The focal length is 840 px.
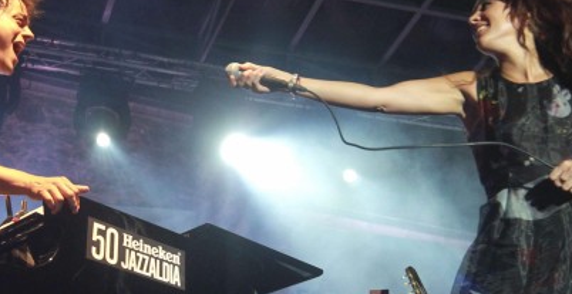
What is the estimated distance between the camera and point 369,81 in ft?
33.1

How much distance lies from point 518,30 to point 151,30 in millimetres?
7298

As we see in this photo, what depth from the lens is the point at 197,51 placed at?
382 inches

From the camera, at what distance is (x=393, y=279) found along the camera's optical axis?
10731mm

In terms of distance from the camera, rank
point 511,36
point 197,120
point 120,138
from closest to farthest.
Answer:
point 511,36
point 120,138
point 197,120

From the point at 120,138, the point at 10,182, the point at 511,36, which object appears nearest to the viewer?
the point at 10,182

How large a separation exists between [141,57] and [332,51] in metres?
2.26

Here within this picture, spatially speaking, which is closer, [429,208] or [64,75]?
[64,75]

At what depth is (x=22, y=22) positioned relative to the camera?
309cm

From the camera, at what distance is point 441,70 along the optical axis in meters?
10.2

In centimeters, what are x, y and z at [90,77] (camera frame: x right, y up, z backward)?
(-215, 77, -912)

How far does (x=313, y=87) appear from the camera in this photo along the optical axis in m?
2.77

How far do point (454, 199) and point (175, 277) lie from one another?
8.80 metres

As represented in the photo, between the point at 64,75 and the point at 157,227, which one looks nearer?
the point at 157,227

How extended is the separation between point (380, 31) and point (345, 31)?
0.40 m

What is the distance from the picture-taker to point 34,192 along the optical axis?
2.31m

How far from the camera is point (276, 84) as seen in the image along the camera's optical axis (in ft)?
9.00

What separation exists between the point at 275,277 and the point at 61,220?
3.83 feet

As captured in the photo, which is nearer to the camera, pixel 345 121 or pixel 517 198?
pixel 517 198

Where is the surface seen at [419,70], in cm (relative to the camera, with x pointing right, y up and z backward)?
(159, 92, -1021)

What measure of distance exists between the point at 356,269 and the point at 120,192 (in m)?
3.13

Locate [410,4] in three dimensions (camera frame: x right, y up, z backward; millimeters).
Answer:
(1325, 1518, -9151)

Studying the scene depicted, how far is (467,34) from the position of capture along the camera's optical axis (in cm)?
959
